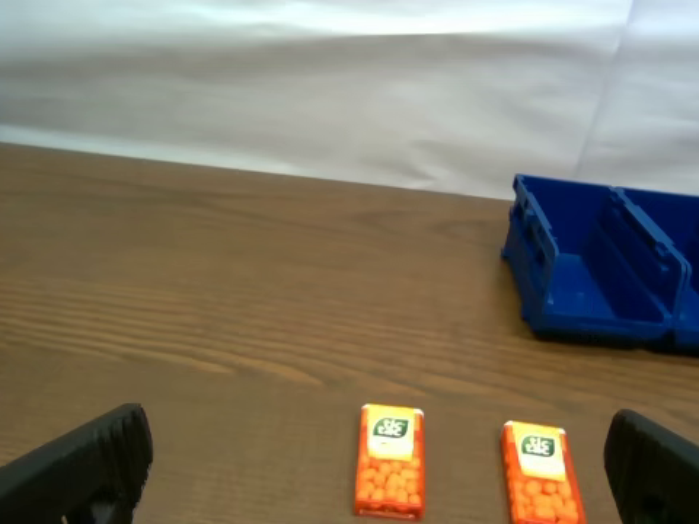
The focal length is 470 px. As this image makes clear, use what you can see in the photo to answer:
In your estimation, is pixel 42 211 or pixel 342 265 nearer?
pixel 342 265

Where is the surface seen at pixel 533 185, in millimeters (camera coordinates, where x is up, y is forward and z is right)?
(74, 451, 179)

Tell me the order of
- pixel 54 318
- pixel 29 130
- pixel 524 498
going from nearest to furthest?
pixel 524 498 → pixel 54 318 → pixel 29 130

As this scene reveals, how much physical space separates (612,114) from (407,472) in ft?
1.553

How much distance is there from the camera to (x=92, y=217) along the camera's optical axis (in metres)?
0.492

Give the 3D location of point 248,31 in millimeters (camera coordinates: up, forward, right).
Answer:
(258, 532, -113)

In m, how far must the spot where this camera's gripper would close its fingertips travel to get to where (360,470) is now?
0.177

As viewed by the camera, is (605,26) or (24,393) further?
(605,26)

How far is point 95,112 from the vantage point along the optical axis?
613 millimetres

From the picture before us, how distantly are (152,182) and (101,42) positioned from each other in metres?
0.173

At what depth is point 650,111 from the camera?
20.33 inches

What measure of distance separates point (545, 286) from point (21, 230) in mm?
479

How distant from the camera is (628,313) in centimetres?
38.2

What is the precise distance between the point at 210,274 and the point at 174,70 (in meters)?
0.294

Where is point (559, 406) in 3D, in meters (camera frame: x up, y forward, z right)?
(-0.099, 0.315, 0.144)

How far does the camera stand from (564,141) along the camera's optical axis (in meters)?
0.545

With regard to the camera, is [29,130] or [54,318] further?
[29,130]

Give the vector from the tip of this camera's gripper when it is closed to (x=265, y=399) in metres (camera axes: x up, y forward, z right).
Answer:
(-0.053, 0.212, -0.058)

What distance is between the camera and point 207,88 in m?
0.574

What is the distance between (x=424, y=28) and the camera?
1.649 ft

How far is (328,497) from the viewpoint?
25.3 centimetres

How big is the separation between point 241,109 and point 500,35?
310 millimetres

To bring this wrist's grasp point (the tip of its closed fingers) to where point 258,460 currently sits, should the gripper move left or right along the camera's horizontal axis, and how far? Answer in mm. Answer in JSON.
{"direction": "left", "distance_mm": 56}

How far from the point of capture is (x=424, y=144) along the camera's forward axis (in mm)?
572

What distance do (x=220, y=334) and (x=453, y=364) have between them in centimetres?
17.5

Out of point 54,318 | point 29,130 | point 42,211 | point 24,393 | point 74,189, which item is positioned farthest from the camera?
point 29,130

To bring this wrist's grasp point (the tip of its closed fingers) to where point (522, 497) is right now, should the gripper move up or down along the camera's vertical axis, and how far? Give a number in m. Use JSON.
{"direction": "down", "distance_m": 0.090}
